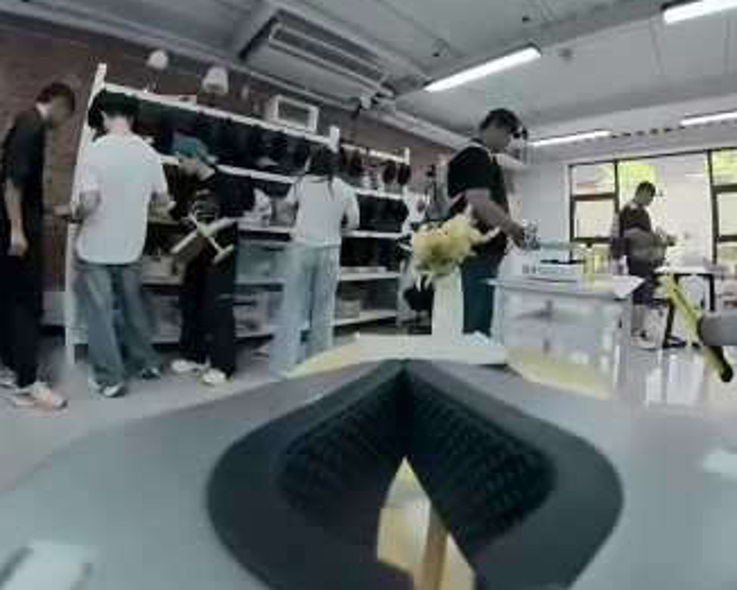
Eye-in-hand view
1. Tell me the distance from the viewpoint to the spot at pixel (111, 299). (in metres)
Roughly 1.824 m from the viewpoint.
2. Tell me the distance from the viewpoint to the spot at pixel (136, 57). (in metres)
Roughly 2.353 m from the viewpoint.
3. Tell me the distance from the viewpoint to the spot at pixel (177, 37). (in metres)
Roughly 2.412 m from the viewpoint.
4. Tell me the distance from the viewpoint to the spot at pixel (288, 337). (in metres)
Roughly 2.496 m from the viewpoint.
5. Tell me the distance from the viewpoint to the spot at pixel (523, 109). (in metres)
Roughly 4.289 m from the viewpoint.
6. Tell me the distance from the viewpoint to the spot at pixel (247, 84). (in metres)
Roughly 3.009 m from the viewpoint.
